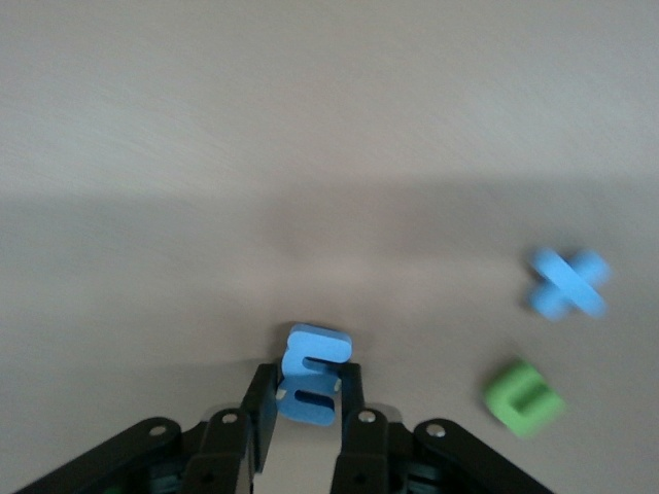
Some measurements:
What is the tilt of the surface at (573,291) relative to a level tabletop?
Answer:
7 degrees
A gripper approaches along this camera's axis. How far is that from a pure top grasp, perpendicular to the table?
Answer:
9 degrees
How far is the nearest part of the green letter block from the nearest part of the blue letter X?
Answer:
20mm
